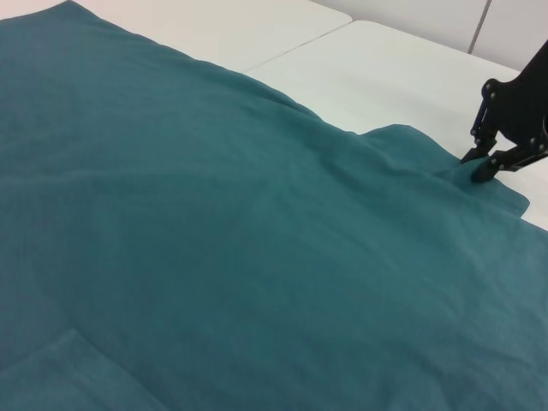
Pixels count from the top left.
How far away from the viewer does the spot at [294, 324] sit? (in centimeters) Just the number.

33.1

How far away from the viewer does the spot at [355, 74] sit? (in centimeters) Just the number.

66.2

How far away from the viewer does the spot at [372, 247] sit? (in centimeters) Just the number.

39.9

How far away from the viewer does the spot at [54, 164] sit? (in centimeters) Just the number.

43.2

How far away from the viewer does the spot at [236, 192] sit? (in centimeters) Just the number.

43.3

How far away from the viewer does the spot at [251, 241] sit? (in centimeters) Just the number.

38.7

